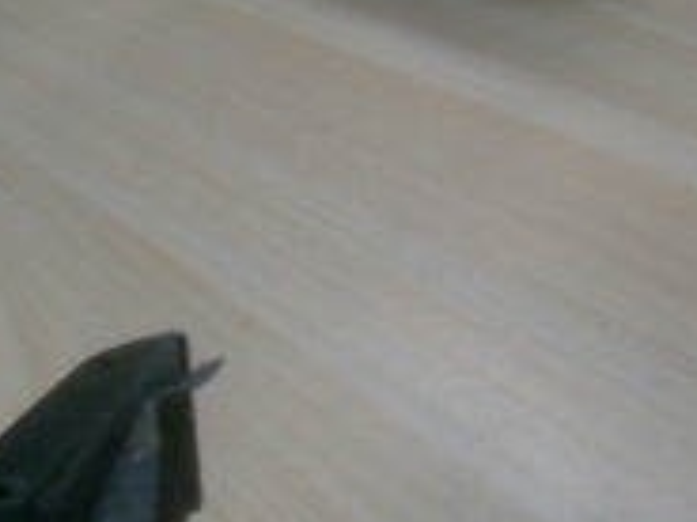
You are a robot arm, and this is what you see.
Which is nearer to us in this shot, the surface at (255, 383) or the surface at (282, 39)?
the surface at (255, 383)

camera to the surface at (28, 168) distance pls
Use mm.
about 258 mm

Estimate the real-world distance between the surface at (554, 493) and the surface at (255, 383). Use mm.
about 70 mm

